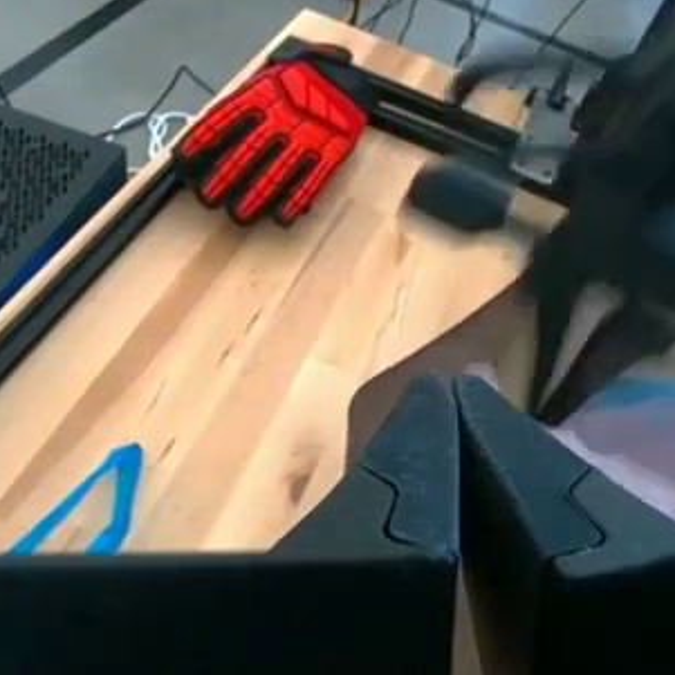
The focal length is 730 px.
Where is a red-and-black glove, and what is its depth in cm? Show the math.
Location: (267, 144)
Edge pixels: (242, 86), (322, 185)
Span in pixels = √((322 − 242)² + (185 − 86)²) = 127 px
Physical span ≈ 12.3 cm
Distance from the camera = focal length × physical span ÷ span in pixels = 730 × 12.3 ÷ 127 = 70.7 cm
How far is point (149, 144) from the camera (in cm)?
188.5
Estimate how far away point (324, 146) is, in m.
0.69
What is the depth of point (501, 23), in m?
2.76
